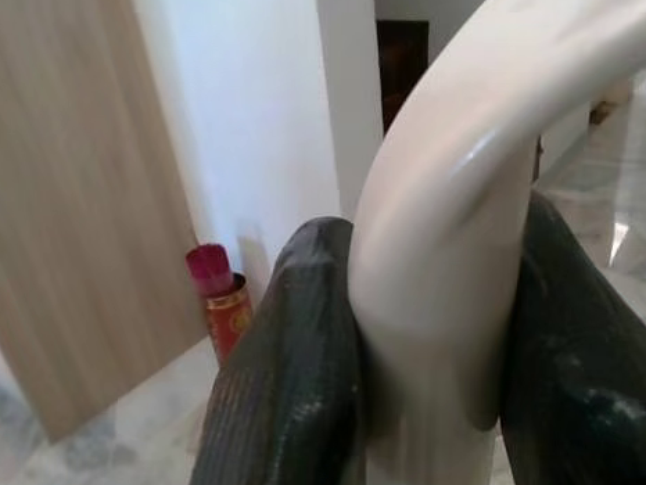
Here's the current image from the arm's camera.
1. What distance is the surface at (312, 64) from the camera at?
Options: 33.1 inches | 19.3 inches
33.1 inches
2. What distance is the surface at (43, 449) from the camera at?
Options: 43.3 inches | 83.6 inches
43.3 inches
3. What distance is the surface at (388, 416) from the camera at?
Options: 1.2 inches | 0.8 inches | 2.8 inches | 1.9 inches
2.8 inches
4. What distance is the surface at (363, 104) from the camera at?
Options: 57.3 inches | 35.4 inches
35.4 inches
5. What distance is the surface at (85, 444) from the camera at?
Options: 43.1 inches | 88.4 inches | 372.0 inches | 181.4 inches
43.1 inches
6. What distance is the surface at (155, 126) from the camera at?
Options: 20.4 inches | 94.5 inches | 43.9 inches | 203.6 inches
43.9 inches
